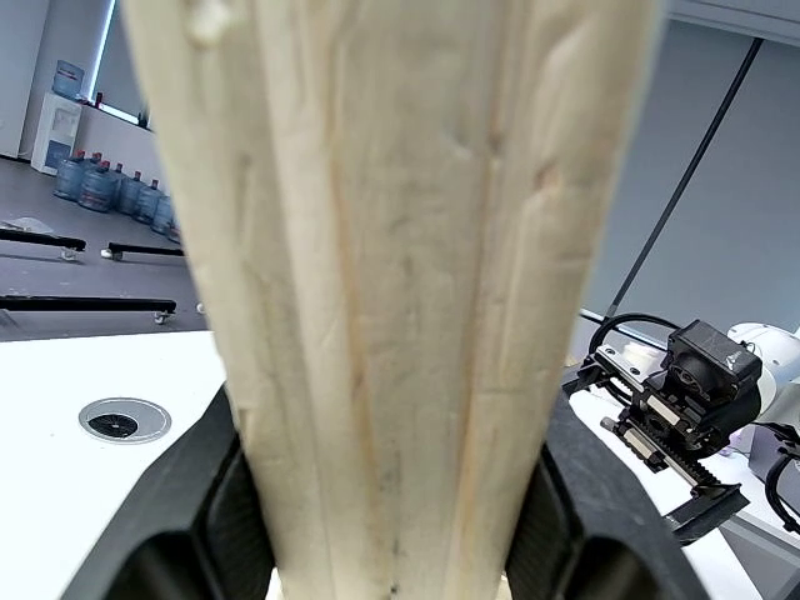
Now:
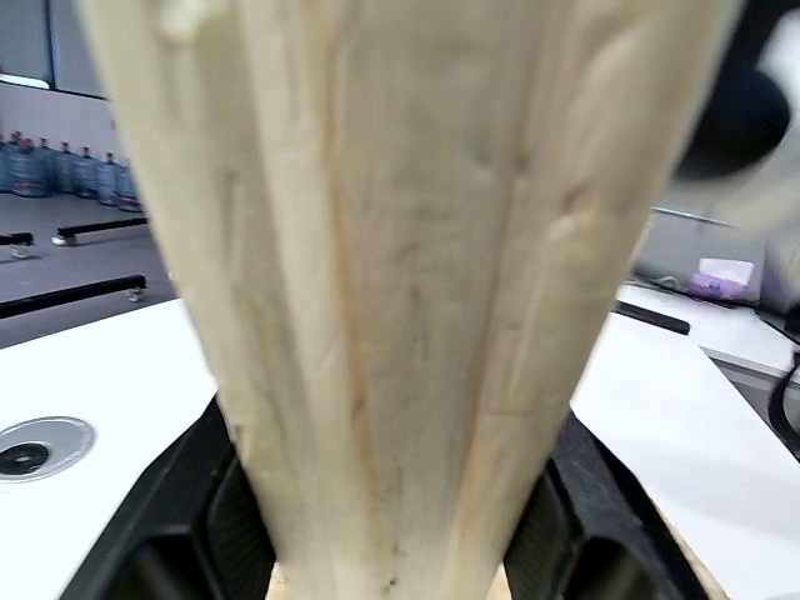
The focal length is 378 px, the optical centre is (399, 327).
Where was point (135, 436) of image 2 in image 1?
hidden
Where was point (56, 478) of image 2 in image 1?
[141, 447]
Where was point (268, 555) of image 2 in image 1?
on the gripper
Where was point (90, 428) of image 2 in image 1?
[167, 415]
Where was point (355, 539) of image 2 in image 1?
moved
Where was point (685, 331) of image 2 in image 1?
hidden
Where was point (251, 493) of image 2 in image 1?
on the gripper
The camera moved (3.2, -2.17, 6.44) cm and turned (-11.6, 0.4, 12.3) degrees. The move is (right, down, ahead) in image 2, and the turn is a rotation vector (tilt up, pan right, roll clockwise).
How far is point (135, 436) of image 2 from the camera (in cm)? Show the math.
Same point in image 1: hidden, so can't triangulate
Depth by eye ≈ 26.0 cm
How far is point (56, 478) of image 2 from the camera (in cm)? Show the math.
Same point in image 1: (141, 447)
Lens distortion: small
Without the rotation = (141, 447) rotated by (11.6, -0.4, -12.3) degrees = (173, 417)
Shift in x = 173 − 56 = 117 px
Pixels from centre = 173 − 399 = -226 px
Depth = (focal length × move right − pixels from centre × move ahead) / shift = (378 × 3.2 − (-226) × 6.44) / 117 = (1209.6 − (-1455.44)) / 117 = 2665.04 / 117 = 22.8 cm
